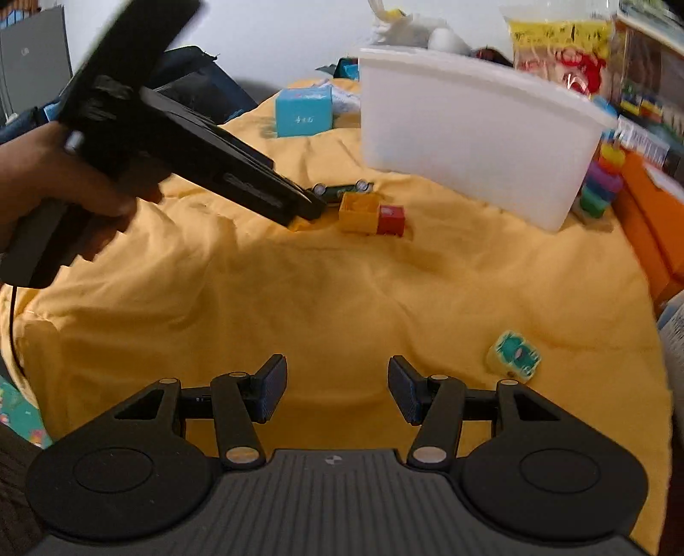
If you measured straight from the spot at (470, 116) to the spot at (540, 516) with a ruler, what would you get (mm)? I get 290 millimetres.
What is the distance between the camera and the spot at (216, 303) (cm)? It's roughly 19.8 centimetres from the lens.
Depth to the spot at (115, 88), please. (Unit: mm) The camera is 92 millimetres from the spot at (115, 88).
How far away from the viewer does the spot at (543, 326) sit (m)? Maybe 0.179 metres.
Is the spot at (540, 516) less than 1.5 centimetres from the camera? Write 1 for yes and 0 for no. 0
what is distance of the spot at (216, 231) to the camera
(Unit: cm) Maybe 24.3 centimetres.
